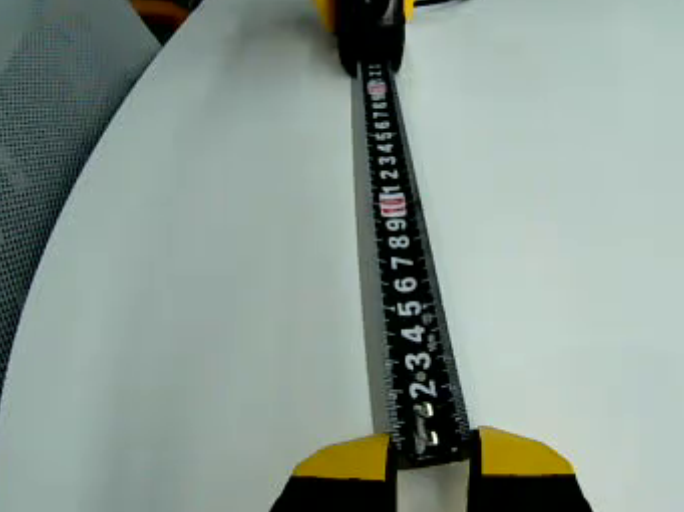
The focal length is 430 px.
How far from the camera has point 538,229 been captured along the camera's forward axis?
176 mm

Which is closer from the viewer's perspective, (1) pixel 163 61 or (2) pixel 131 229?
(2) pixel 131 229

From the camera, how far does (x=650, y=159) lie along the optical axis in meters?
0.195

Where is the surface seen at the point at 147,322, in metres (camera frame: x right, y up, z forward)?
(-0.086, -0.029, 0.171)

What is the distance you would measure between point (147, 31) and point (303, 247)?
0.334 metres

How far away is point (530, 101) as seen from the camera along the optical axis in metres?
0.236

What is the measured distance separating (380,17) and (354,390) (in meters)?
0.225

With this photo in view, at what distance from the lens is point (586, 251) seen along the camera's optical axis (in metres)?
0.165

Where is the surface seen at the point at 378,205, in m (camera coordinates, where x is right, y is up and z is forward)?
(0.016, 0.022, 0.189)

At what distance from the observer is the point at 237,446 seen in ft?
0.450

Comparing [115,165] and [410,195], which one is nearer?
[410,195]

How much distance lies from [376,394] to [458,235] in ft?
0.258

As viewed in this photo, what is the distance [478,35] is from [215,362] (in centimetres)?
30.6

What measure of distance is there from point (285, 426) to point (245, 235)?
89mm

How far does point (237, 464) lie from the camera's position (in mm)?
133

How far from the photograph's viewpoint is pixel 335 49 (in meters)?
0.314

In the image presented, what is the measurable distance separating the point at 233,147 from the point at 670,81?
334 mm

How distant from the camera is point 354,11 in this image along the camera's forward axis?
0.245 meters

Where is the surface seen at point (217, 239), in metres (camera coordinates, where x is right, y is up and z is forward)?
(-0.059, 0.007, 0.194)

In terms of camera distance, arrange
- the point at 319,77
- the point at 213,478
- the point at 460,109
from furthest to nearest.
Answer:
the point at 319,77 > the point at 460,109 > the point at 213,478

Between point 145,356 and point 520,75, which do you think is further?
point 520,75

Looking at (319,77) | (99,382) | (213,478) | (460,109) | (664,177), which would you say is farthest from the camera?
(319,77)

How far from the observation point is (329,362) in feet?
0.502
